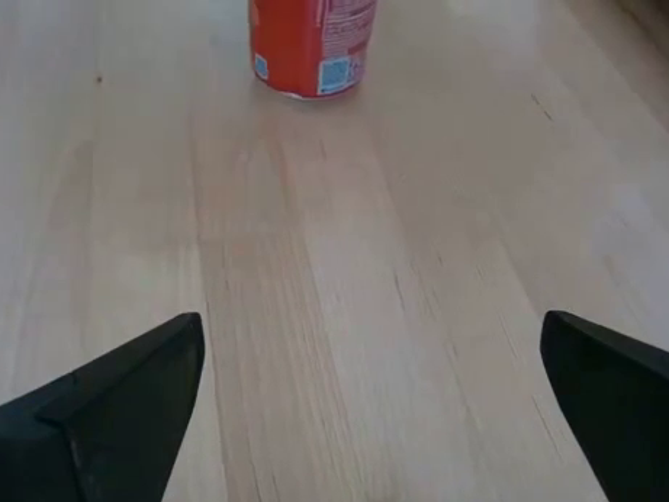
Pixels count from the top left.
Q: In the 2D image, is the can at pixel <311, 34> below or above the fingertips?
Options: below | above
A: above
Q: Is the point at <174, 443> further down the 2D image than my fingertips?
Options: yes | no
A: yes
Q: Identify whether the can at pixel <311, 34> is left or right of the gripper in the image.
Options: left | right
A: left
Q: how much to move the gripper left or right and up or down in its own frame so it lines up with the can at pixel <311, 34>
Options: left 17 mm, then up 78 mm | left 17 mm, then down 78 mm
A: left 17 mm, then up 78 mm
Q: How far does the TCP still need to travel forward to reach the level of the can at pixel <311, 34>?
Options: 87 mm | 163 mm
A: 163 mm
